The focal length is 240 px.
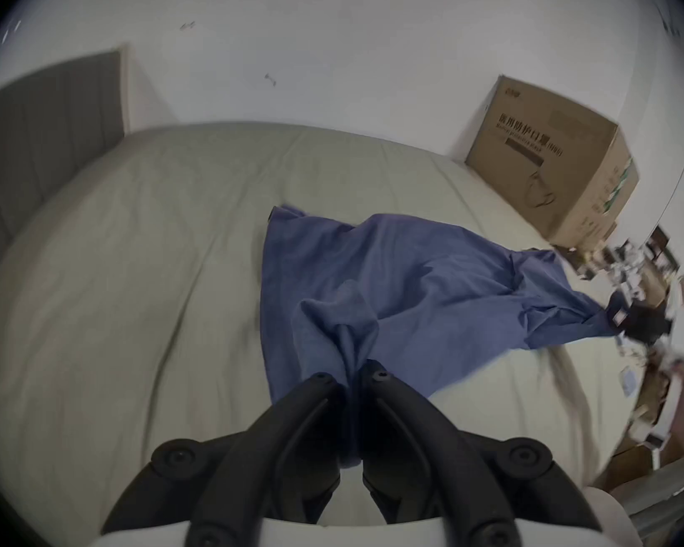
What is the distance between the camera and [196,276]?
0.22 m

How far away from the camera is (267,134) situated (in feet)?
1.94

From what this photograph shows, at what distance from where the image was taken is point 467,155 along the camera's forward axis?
965 millimetres

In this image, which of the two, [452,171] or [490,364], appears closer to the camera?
[490,364]

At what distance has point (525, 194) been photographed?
26.96 inches

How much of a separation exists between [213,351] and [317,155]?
49.5 centimetres

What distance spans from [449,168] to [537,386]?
79.0 centimetres

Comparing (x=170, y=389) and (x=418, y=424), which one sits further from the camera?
(x=170, y=389)

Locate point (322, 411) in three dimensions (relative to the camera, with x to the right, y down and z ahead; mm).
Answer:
(-7, 49, 75)

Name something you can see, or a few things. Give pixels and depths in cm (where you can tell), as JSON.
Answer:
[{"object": "bed", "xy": [122, 269]}, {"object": "cardboard box", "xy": [556, 159]}, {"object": "blue shirt", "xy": [387, 285], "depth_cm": 26.4}]

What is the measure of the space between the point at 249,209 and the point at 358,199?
0.628ft

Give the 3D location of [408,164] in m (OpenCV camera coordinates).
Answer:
(0.202, -0.334, 0.657)

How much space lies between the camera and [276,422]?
6.5 cm

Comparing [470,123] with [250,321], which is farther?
[470,123]

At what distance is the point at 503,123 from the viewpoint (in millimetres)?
722

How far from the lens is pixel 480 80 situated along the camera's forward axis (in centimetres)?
68.0

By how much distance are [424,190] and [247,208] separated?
1.342ft

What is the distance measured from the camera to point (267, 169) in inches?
16.57
